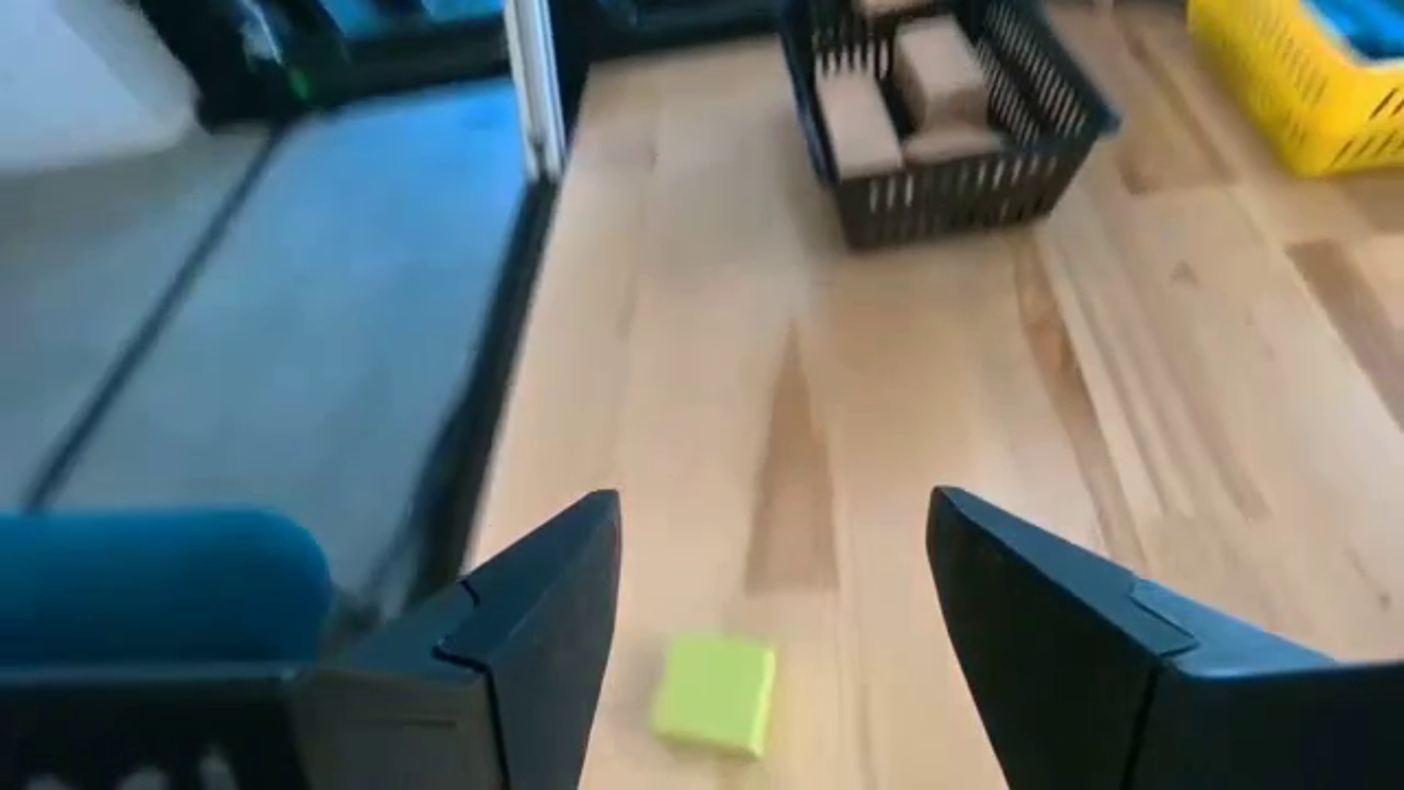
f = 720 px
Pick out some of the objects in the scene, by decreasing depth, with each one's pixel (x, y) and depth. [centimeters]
1. wooden block: [865, 141]; 33.7 cm
2. wooden block: [937, 75]; 33.1 cm
3. wooden block: [944, 141]; 32.5 cm
4. black plastic basket: [1051, 115]; 29.9 cm
5. yellow plastic basket: [1323, 108]; 27.0 cm
6. green cube: [714, 692]; 20.9 cm

